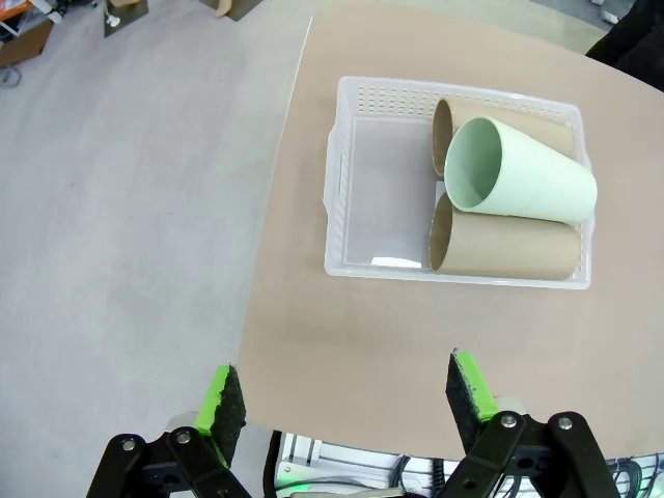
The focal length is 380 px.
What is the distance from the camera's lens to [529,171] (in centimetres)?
29.0

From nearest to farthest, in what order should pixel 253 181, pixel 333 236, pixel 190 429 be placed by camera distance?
pixel 190 429, pixel 333 236, pixel 253 181

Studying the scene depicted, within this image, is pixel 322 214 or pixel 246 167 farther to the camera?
pixel 246 167

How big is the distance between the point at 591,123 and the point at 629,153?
76 millimetres

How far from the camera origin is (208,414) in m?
0.110

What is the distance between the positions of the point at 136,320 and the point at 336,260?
3.844 ft

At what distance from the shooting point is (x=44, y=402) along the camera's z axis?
1297 mm

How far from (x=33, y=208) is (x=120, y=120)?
0.625 metres

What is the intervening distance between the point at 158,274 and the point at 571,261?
4.298 feet

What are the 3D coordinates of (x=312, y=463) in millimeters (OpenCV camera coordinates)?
(-31, 341, 547)

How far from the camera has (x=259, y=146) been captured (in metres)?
1.307

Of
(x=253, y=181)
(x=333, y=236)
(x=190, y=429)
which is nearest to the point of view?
(x=190, y=429)

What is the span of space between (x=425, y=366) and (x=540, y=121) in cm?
31.6

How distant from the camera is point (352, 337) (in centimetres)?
42.8

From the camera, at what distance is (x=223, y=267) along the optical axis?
1277 mm

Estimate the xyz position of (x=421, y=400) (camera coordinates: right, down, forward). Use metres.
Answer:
(0.107, 0.175, 0.415)

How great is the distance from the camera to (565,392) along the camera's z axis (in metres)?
0.398

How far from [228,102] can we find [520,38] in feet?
3.795

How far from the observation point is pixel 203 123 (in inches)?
52.67

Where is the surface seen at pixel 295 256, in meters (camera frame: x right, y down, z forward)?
(-0.043, 0.004, 0.440)

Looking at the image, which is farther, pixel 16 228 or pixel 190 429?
pixel 16 228

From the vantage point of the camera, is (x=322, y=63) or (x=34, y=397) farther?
(x=34, y=397)

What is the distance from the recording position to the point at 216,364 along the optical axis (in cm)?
124.9
